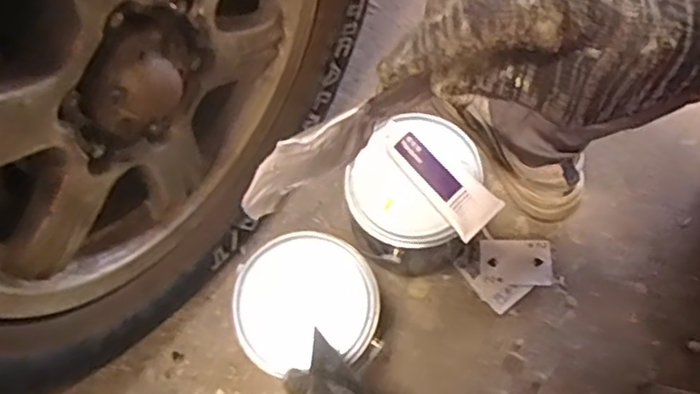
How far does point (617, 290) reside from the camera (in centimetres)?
77.0

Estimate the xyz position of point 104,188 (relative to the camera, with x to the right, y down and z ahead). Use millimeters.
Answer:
(-205, -7, 539)

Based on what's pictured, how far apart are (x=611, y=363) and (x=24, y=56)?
0.668 meters

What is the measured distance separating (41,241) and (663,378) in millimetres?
658

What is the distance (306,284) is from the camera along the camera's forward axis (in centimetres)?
64.6

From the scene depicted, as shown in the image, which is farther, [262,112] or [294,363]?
[262,112]

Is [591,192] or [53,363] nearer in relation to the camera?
[53,363]

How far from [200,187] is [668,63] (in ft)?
1.662

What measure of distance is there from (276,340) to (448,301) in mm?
243

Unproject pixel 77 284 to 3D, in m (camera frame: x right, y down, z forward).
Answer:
(-0.242, 0.078, 0.574)

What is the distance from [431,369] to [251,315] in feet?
0.800

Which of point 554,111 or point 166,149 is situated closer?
point 554,111

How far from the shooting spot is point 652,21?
0.273 metres

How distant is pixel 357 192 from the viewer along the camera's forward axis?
0.667 m

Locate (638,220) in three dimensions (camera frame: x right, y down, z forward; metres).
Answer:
(0.357, 0.029, 0.798)

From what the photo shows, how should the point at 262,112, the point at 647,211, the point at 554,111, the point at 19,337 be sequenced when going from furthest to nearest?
the point at 647,211, the point at 262,112, the point at 19,337, the point at 554,111

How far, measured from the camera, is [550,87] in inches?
11.37

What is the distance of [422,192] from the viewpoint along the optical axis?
0.653 metres

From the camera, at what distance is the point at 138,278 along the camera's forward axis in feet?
2.126

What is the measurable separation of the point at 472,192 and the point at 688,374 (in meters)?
0.335

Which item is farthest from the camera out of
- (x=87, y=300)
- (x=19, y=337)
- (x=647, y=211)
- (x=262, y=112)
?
(x=647, y=211)

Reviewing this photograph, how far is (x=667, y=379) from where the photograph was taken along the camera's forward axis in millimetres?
724

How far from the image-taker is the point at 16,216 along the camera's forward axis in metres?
0.510
